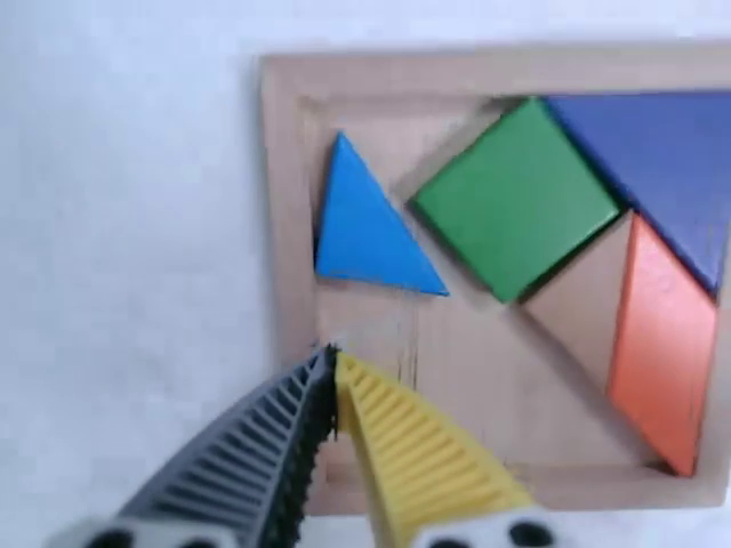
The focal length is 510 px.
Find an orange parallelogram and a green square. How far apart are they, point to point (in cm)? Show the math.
Orange parallelogram: pixel (659, 343), depth ≈ 13.0 cm
Green square: pixel (515, 195), depth ≈ 12.1 cm
Difference in the image plane ≈ 5.2 cm
Depth difference = 13.0 − 12.1 = 0.9 cm
Distance = √(difference in the image plane² + depth difference²) = √(5.2² + 0.9²) = 5.3 cm
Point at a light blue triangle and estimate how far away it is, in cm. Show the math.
Position in the image: (363, 230)
Opposite edges: (313, 264), (396, 211)
Apparent size = √((396 − 313)² + (264 − 211)²) = 98 px
Actual size ≈ 2.4 cm
Distance from the camera = focal length × actual size / apparent size = 510 × 2.4 / 98 = 12.5 cm
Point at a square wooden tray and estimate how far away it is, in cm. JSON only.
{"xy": [284, 206], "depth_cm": 12.7}
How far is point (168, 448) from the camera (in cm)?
15.0
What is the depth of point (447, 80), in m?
0.118
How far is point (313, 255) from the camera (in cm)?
13.1
